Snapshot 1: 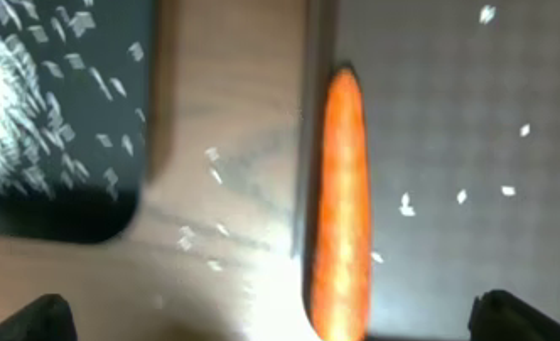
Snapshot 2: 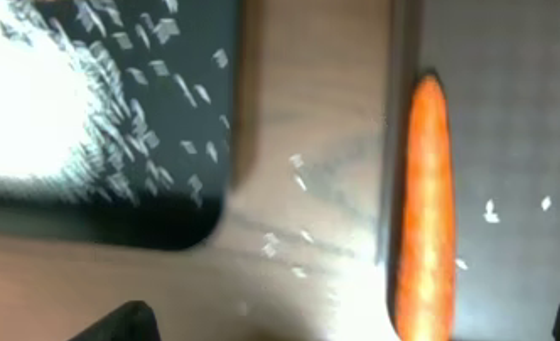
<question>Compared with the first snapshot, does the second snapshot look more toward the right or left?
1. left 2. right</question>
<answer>1</answer>
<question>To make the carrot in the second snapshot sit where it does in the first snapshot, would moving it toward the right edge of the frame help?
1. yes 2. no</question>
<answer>2</answer>
